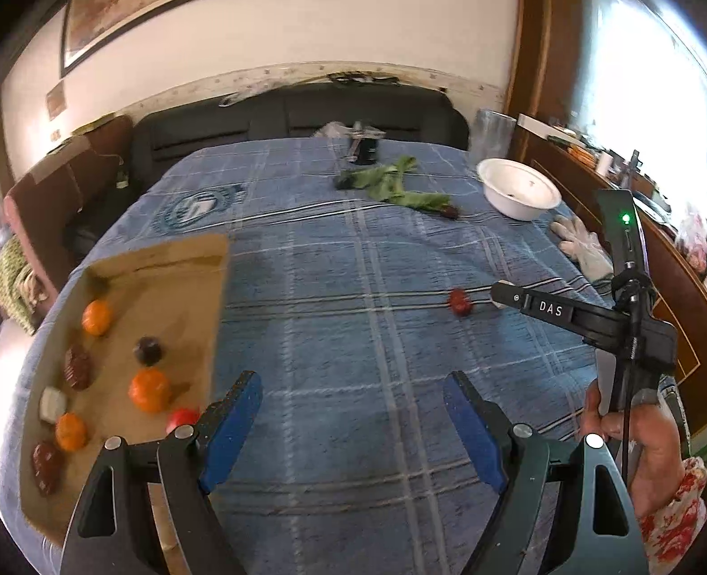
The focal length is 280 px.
Question: What distance is the spot at (386, 305) from the camera at? I need it in inches. Digits only.
Answer: 9.7

Question: Estimate depth: the spot at (560, 340). I need it in inches. Digits only.
Answer: 8.8

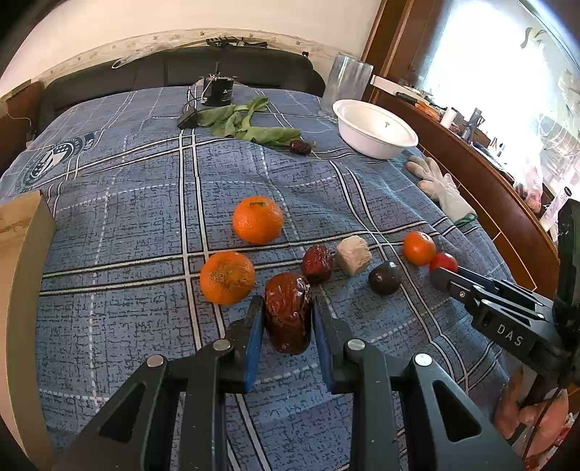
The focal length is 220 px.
Question: What distance is the spot at (192, 98) from the camera at? I need it in inches. Digits only.
Answer: 14.0

Question: Estimate depth: the spot at (140, 308). I need it in inches. Digits only.
Answer: 4.3

